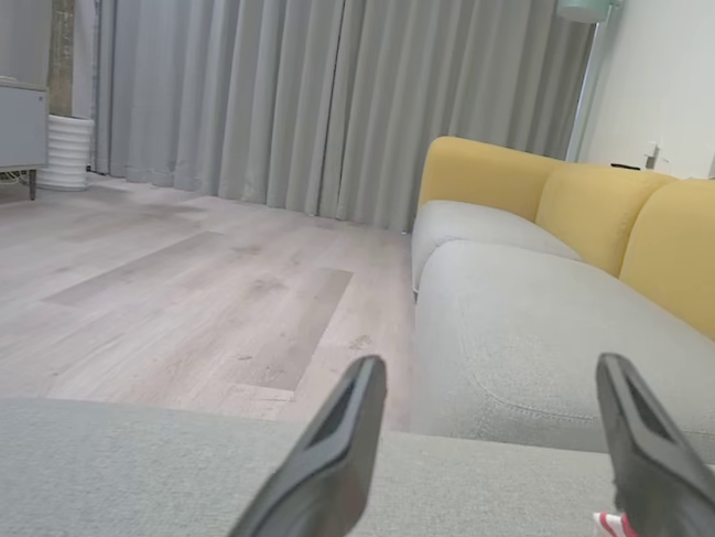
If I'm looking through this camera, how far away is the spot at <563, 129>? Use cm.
351 cm

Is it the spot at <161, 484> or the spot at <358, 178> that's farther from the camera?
the spot at <358, 178>

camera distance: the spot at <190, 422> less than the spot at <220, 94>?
yes

